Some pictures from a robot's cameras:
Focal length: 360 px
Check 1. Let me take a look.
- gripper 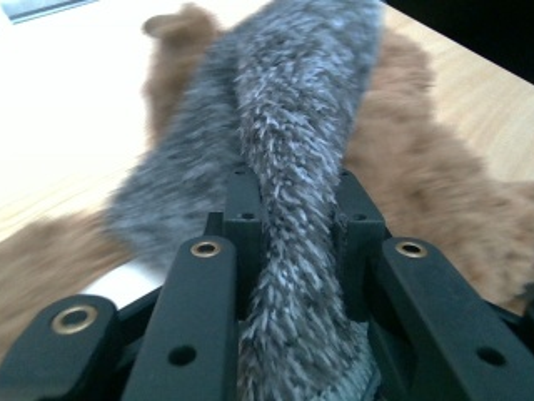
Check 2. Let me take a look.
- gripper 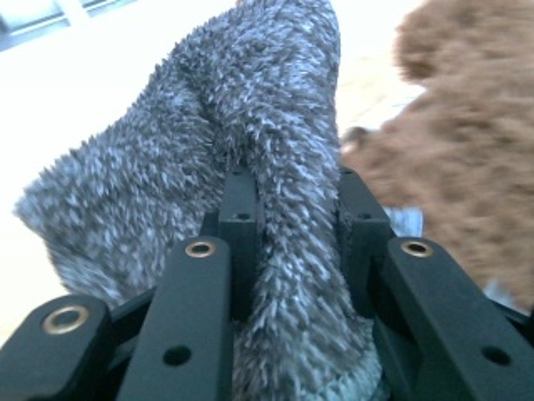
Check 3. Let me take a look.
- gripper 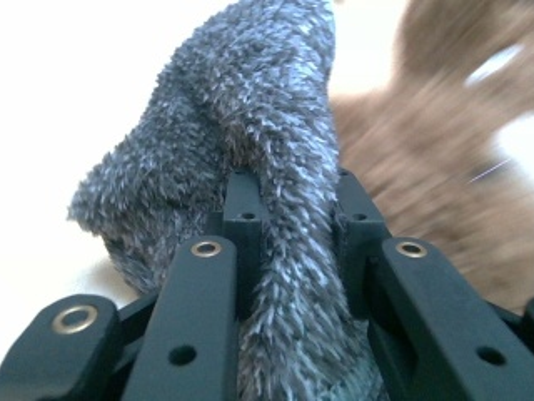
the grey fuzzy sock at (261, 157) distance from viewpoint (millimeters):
97
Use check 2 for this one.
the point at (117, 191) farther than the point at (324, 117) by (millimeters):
36
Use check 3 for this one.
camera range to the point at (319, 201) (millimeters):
87
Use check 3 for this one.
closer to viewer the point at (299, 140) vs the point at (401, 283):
point at (401, 283)
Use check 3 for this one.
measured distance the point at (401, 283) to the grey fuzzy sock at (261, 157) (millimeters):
49
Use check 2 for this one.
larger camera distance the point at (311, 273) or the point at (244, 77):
point at (244, 77)
